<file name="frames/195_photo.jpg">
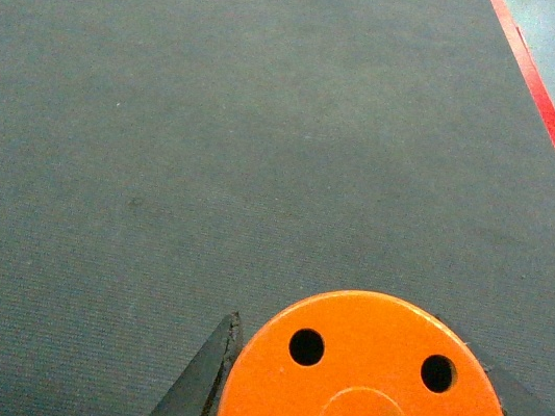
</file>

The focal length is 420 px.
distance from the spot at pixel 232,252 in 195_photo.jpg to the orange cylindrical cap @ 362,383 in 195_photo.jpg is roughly 23.0 cm
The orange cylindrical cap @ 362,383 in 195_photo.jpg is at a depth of 6.5 cm.
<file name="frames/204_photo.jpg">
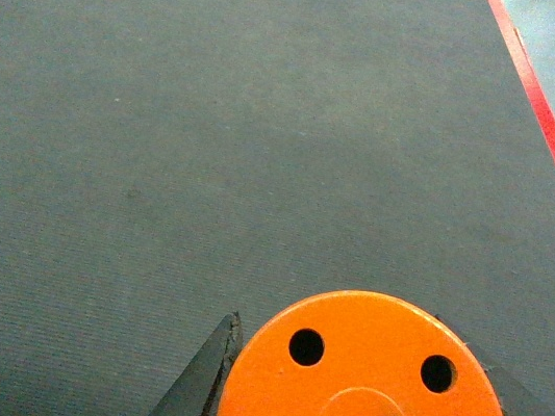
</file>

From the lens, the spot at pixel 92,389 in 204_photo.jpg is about 23.4 cm away.
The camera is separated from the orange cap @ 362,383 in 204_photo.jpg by 6.5 cm.
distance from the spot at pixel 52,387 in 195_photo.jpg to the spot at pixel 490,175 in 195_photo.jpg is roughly 38.9 cm
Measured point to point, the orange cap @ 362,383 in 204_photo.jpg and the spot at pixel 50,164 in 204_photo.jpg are 32.2 cm apart.
